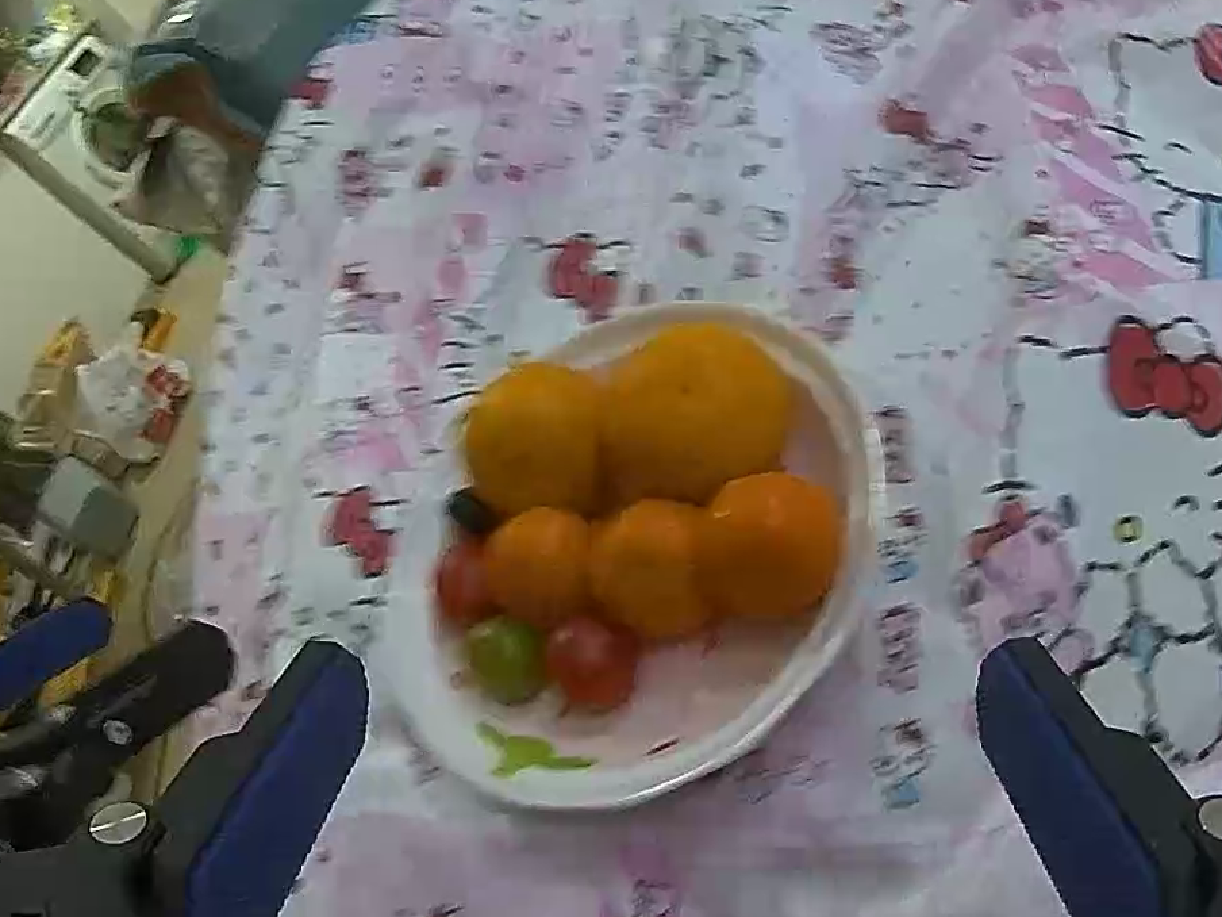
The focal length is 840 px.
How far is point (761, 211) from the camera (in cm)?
35.1
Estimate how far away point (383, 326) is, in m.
0.428
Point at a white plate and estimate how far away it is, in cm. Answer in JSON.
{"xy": [707, 697], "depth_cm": 25.7}
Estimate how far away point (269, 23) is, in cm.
49.7
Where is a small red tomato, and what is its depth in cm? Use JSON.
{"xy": [587, 655], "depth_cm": 26.4}
